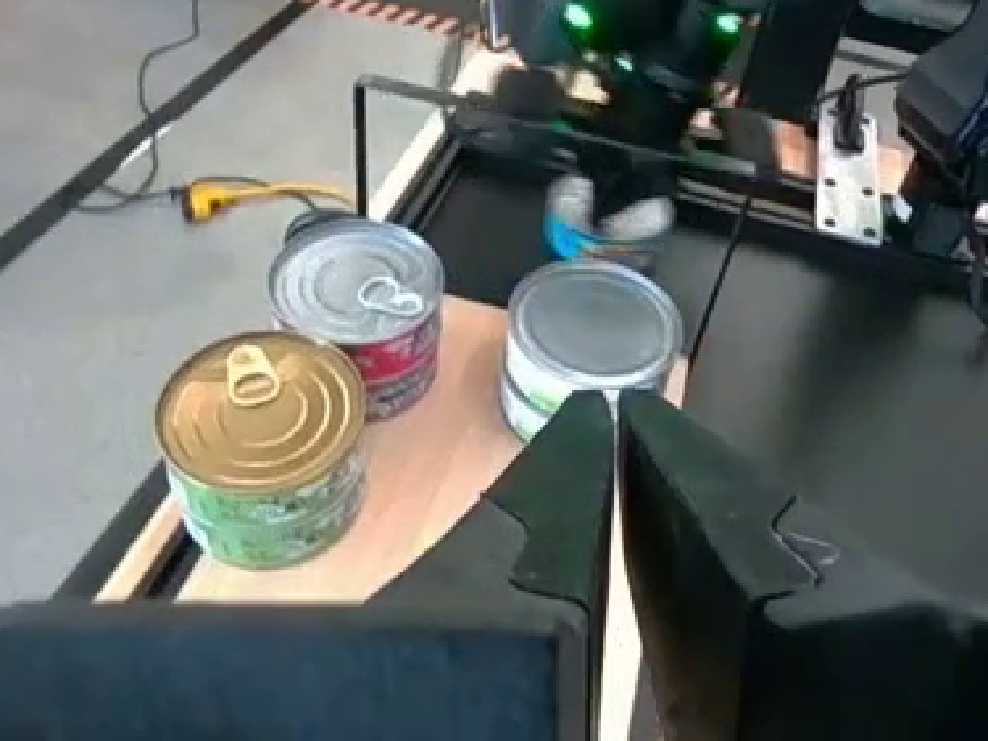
the gold-lidded tin located at (262, 399) depth (from camera) ... 35.9 cm
Euclidean the silver-lidded tin located at (356, 267)–the gold-lidded tin located at (262, 399) ... 9.3 cm
estimated depth of the silver-lidded tin located at (356, 267) ... 42.8 cm
the gold-lidded tin located at (262, 399) - width ... 7.7 cm
